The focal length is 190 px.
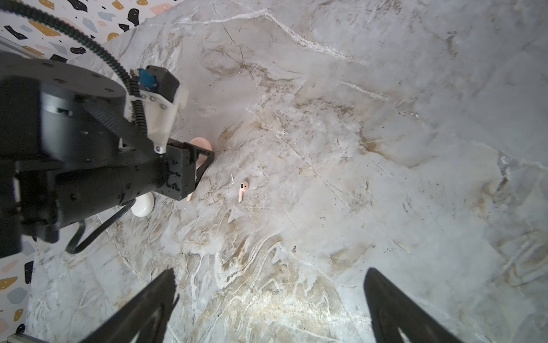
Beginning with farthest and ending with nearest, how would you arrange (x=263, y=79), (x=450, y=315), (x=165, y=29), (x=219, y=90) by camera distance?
(x=165, y=29)
(x=219, y=90)
(x=263, y=79)
(x=450, y=315)

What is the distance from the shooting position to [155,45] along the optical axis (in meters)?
0.45

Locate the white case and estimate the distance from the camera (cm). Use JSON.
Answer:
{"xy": [143, 204], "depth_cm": 36.9}

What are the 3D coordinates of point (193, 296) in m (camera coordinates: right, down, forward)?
(-0.130, 0.201, 0.324)

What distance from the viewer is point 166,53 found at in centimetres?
43.3

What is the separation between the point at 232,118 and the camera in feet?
1.13

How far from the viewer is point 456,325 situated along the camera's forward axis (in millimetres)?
206

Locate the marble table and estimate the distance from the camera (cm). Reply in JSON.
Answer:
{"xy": [385, 149], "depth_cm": 25.2}

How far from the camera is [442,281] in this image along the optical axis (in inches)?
8.43

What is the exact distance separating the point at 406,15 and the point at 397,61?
64mm

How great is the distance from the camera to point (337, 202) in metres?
0.26

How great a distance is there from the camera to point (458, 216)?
21.7 centimetres

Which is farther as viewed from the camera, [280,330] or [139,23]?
[139,23]

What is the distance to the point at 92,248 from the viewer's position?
1.420ft

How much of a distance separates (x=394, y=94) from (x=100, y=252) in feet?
2.04

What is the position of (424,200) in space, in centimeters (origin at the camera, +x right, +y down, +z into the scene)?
(18.6, 3.4, 23.0)

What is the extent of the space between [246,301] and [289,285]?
0.245ft

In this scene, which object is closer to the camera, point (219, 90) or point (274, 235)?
point (274, 235)

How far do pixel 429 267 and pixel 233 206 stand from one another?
10.59 inches
